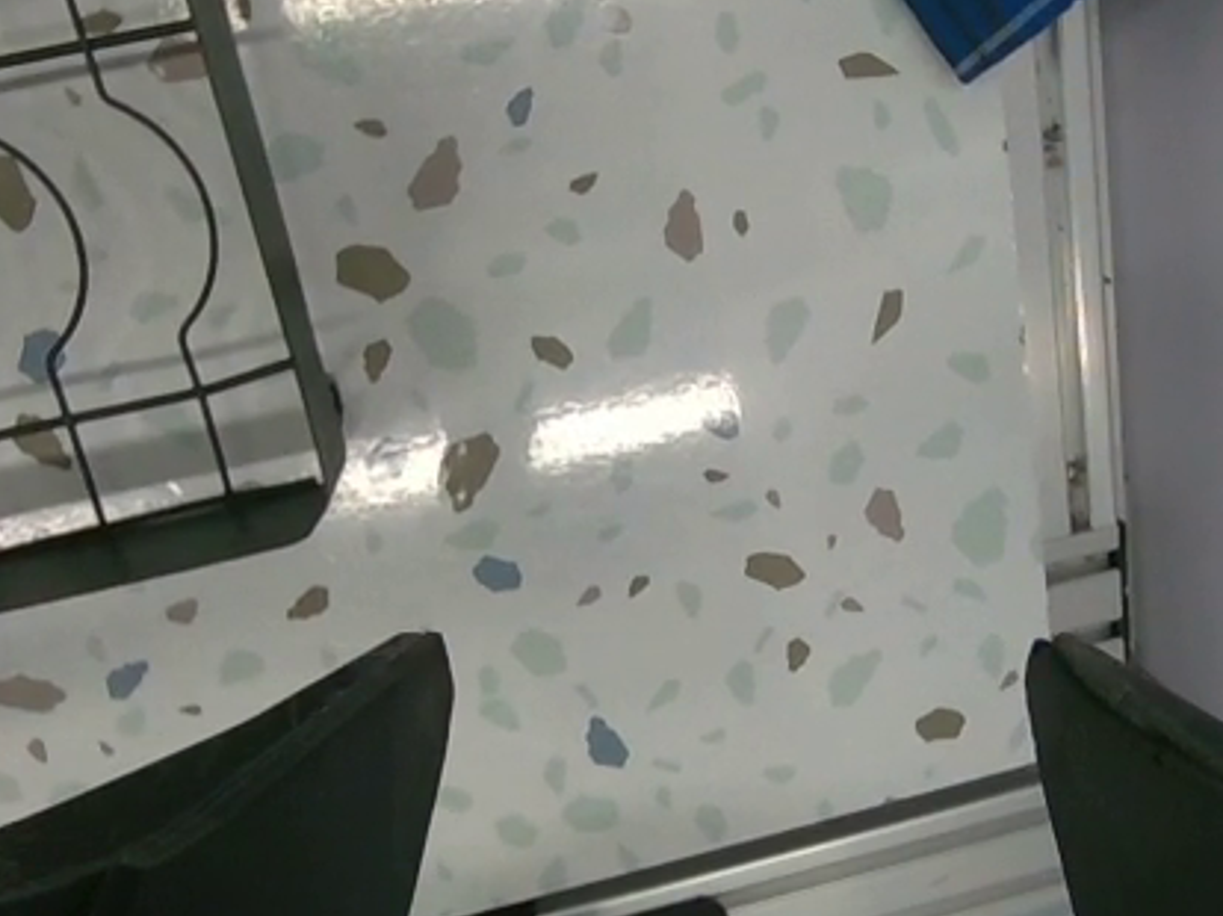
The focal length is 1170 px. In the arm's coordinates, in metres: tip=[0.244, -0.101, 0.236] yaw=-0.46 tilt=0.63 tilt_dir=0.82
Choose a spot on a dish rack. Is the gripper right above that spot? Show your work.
Dish rack: at (54, 388)
Where the gripper would land: (594, 371)
Offset right in the picture: about -0.156 m
Offset up in the picture: about 0.001 m
Picture right, in the arm's axes = (cos(yaw), sin(yaw)) = (cos(-0.46), sin(-0.46)) = (0.896, -0.444)
Picture up, in the arm's axes = (-sin(yaw), cos(yaw)) = (0.444, 0.896)
Move = offset right * picture right + offset up * picture up = -0.156 * (0.896, -0.444) + 0.001 * (0.444, 0.896) = (-0.139, 0.070) m
Target = tip + move = (0.244, -0.101) + (-0.139, 0.070) = (0.105, -0.031) m
Length of the move = sqrt((-0.139)^2 + 0.070^2) = 0.156 m
Lined up (within 0.02 m)? 0.156 >= 0.02, so no
